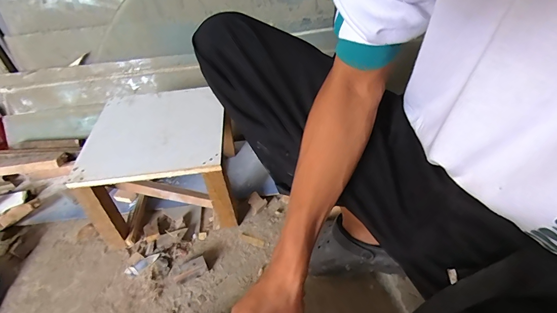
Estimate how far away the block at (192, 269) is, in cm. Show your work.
Edge pixels: (172, 279), (206, 264)
Physical span ≈ 7.7 cm
Span in the image = √((206 - 172)² + (279 - 264)²) = 37 px
Focal length ≈ 320 px
Distance = focal length · physical span / span in the image = 320 · 7.7 / 37 = 66.6 cm
